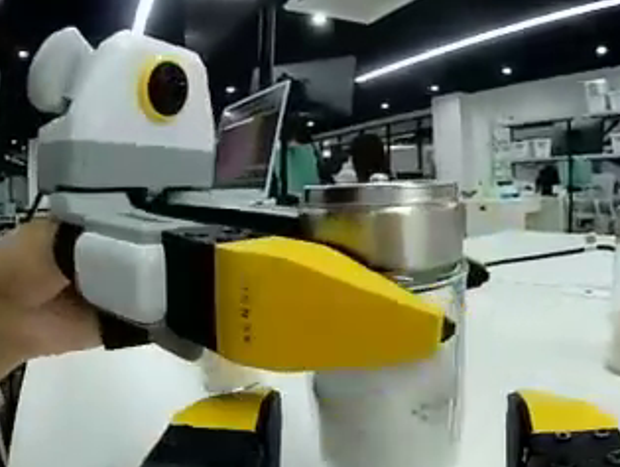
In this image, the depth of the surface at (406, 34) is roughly 4.36 m.
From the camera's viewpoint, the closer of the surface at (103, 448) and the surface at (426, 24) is the surface at (103, 448).
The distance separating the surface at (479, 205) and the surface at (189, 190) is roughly 3.48 m.
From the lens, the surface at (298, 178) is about 2.05 m away.
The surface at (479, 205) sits 3.32 m from the camera.
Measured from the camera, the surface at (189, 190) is 0.18 m away.
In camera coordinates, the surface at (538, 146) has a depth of 4.61 m.
